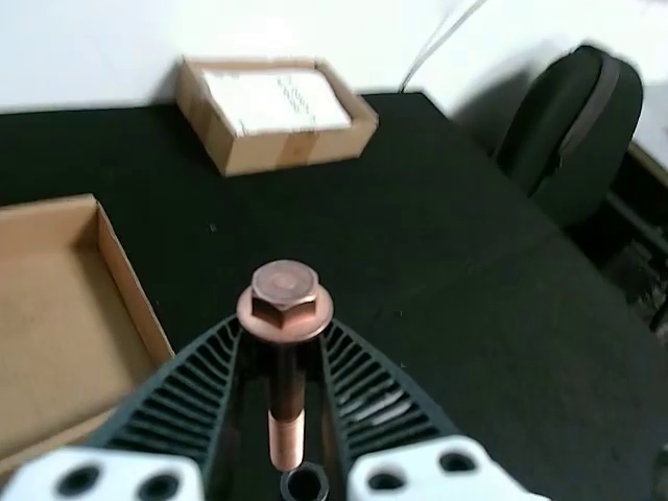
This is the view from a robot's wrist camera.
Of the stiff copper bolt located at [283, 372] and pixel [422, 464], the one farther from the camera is the stiff copper bolt located at [283, 372].
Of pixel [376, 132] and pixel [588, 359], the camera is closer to pixel [588, 359].
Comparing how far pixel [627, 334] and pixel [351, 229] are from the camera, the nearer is pixel [351, 229].
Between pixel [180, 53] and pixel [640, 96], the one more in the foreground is pixel [180, 53].
